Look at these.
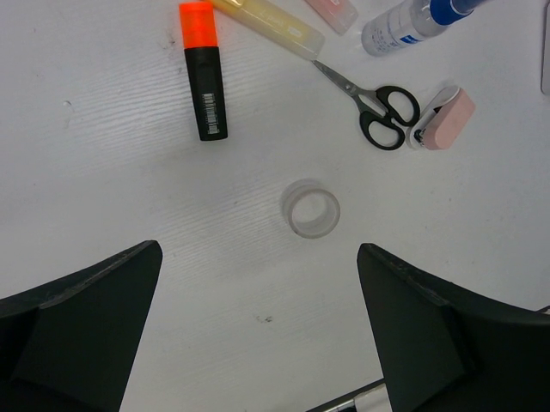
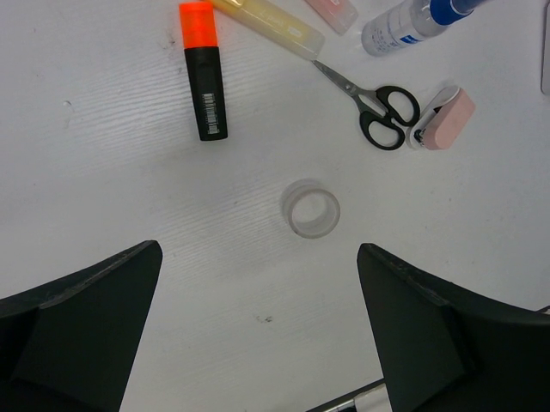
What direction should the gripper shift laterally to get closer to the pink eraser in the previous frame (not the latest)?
right
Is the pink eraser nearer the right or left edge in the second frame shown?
right
